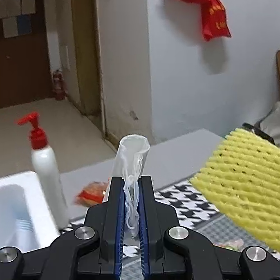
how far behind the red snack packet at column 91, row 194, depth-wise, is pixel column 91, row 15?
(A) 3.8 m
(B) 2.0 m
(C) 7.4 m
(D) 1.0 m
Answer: (B) 2.0 m
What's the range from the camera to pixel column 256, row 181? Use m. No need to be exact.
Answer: 0.2 m
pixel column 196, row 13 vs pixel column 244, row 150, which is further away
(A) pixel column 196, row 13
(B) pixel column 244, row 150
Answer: (A) pixel column 196, row 13
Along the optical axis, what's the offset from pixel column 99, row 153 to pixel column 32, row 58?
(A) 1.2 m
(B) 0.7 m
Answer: (A) 1.2 m
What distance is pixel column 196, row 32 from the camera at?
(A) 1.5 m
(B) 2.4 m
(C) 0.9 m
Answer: (A) 1.5 m
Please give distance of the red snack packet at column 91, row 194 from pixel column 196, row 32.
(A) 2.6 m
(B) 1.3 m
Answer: (B) 1.3 m
